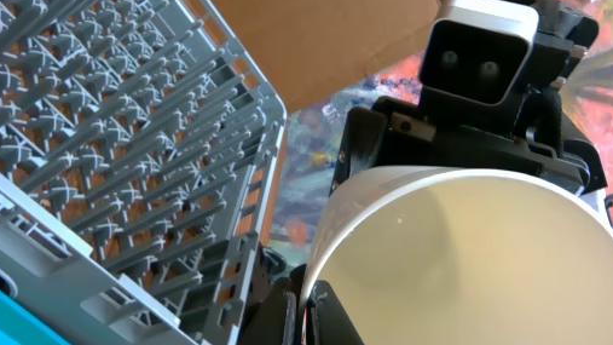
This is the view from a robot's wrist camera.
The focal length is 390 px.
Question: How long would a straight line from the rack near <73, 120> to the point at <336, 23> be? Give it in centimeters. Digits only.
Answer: 53.9

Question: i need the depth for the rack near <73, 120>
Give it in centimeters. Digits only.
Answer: 41.6

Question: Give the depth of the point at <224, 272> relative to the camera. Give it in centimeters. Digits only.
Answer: 45.3

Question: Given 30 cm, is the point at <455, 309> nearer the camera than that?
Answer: yes

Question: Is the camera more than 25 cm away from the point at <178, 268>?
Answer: yes

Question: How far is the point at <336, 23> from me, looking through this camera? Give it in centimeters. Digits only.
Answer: 78.2

